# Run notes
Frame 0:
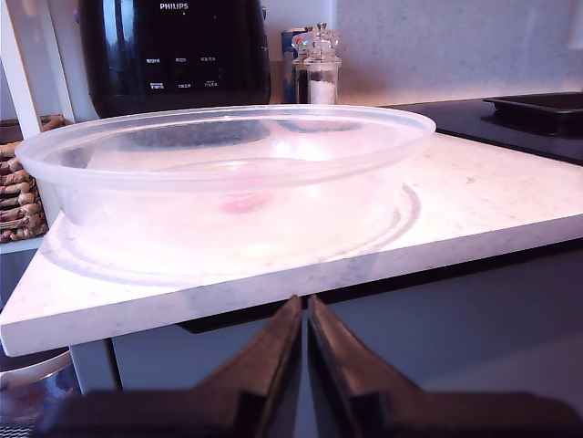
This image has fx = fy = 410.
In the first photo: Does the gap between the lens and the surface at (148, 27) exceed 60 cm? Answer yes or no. No.
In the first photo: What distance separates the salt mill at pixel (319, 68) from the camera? 66.7 cm.
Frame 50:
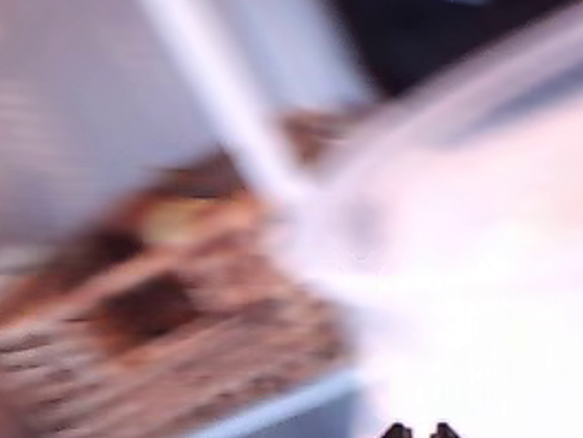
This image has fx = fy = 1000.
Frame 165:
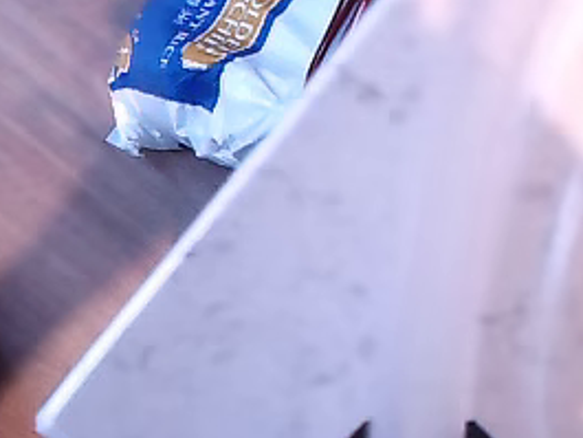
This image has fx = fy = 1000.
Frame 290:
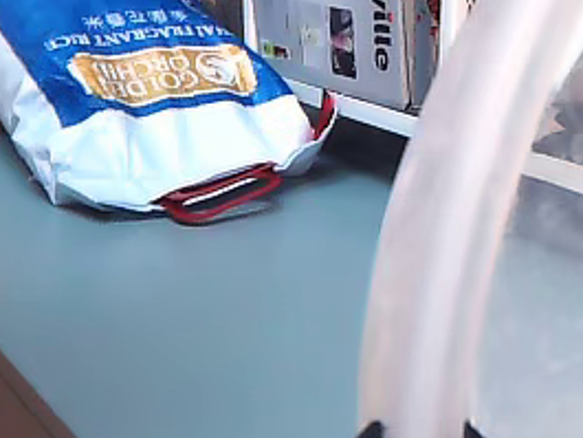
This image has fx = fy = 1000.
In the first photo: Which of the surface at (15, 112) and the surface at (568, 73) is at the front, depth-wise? Pretty sure it's the surface at (15, 112).
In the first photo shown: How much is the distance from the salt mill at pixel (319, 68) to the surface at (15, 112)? Best guess: 52.9 cm.
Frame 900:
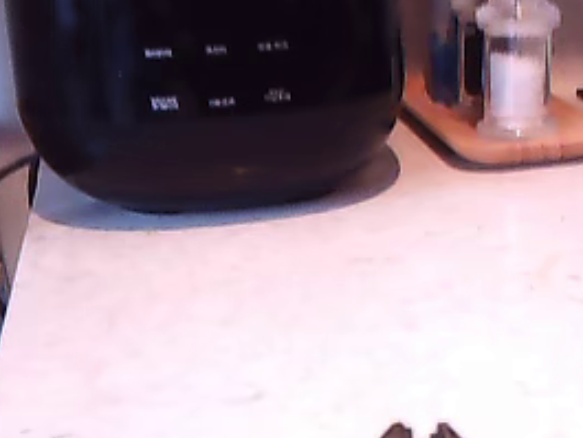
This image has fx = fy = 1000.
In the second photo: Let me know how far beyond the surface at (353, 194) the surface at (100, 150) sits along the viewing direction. 44.4 cm farther.
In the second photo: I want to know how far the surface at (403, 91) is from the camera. 57.3 cm, roughly.
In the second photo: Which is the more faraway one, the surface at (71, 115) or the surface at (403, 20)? The surface at (71, 115) is further.
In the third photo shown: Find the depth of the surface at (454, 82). Roughly 17.3 cm.
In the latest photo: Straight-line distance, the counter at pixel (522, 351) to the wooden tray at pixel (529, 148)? About 29.5 cm, straight-line.
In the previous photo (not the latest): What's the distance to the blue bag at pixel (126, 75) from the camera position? 91.6 cm.
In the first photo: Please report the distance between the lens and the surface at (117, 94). Roughly 49.6 cm from the viewpoint.
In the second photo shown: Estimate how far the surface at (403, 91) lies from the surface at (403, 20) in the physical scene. Best guess: 4.0 cm.
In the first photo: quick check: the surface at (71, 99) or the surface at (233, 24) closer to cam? I'd say the surface at (233, 24).
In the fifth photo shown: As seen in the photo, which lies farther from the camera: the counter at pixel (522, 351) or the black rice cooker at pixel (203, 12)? The black rice cooker is deeper.
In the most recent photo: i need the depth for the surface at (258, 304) Estimated at 49.4 cm.
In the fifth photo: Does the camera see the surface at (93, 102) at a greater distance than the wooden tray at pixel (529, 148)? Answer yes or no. No.
